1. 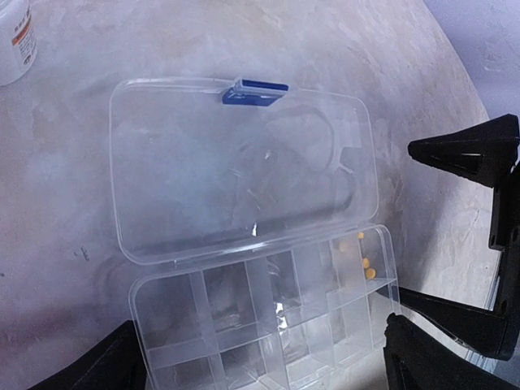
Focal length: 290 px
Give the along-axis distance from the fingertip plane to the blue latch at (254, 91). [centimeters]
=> 7.8
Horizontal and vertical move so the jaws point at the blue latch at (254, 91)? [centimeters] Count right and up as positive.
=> -0.4, 7.4
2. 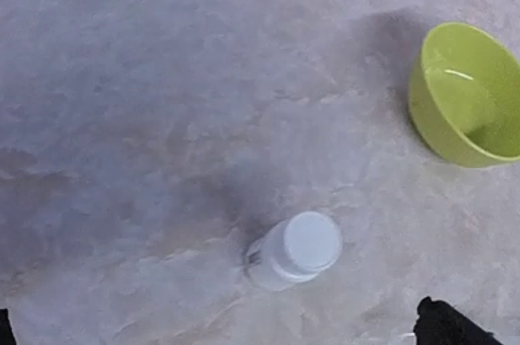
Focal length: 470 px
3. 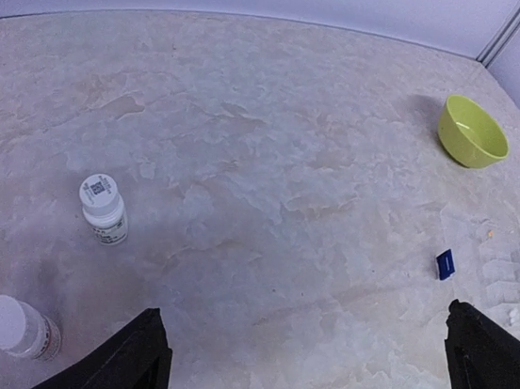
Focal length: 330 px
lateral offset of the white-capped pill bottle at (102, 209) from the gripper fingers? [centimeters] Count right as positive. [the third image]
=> -12.2
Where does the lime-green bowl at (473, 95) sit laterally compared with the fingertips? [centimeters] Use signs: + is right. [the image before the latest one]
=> 20.8
